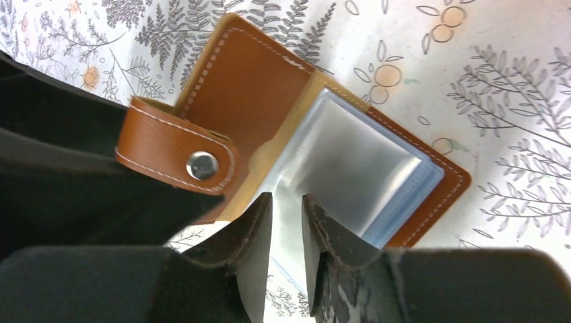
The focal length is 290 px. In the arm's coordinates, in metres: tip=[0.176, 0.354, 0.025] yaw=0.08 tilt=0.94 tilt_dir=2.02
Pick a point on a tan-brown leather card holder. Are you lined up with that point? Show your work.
Tan-brown leather card holder: at (234, 117)
Spot straight below the gripper: (290, 199)
Gap right in the image ≈ -0.007 m
Gap up in the image ≈ 0.040 m
Image right, in the arm's axes = (cos(yaw), sin(yaw)) = (cos(0.08), sin(0.08)) = (0.997, 0.080)
Image up, in the arm's axes = (-sin(yaw), cos(yaw)) = (-0.080, 0.997)
Move = gap right × image right + gap up × image up = -0.007 × (0.997, 0.080) + 0.040 × (-0.080, 0.997) = (-0.010, 0.039) m
Goal = tip + move = (0.176, 0.354) + (-0.010, 0.039) = (0.166, 0.393) m
Distance to move = √((-0.010)² + 0.039²) = 0.040 m
Lined up (within 0.02 m)? 0.040 ≥ 0.02, so no
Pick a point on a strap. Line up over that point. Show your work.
Strap: at (169, 149)
Spot straight below the gripper: (290, 199)
Gap right in the image ≈ -0.012 m
Gap up in the image ≈ 0.025 m
Image right, in the arm's axes = (cos(yaw), sin(yaw)) = (cos(0.08), sin(0.08)) = (0.997, 0.080)
Image up, in the arm's axes = (-sin(yaw), cos(yaw)) = (-0.080, 0.997)
Move = gap right × image right + gap up × image up = -0.012 × (0.997, 0.080) + 0.025 × (-0.080, 0.997) = (-0.014, 0.024) m
Goal = tip + move = (0.176, 0.354) + (-0.014, 0.024) = (0.162, 0.378) m
Distance to move = √((-0.014)² + 0.024²) = 0.028 m
Lined up before the move (within 0.02 m)? 0.028 ≥ 0.02, so no
